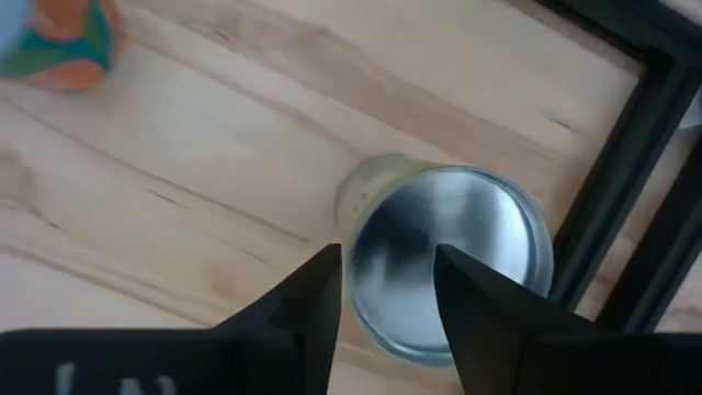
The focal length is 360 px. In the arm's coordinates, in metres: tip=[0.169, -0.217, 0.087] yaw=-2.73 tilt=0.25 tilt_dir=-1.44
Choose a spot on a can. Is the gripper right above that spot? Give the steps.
Can: pixel (412, 203)
Spot straight below the gripper: (388, 259)
Offset right in the picture ~ 0.009 m
Offset up in the picture ~ 0.017 m
Picture right, in the arm's axes = (cos(yaw), sin(yaw)) = (cos(-2.73), sin(-2.73)) = (-0.916, -0.400)
Picture up, in the arm's axes = (-sin(yaw), cos(yaw)) = (0.400, -0.916)
Move = offset right * picture right + offset up * picture up = 0.009 * (-0.916, -0.400) + 0.017 * (0.400, -0.916) = (-0.001, -0.019) m
New position = tip + move = (0.169, -0.217) + (-0.001, -0.019) = (0.168, -0.236) m
Distance to move = sqrt((-0.001)**2 + (-0.019)**2) = 0.019 m
Lined up (within 0.02 m)? 0.019 < 0.02, so yes
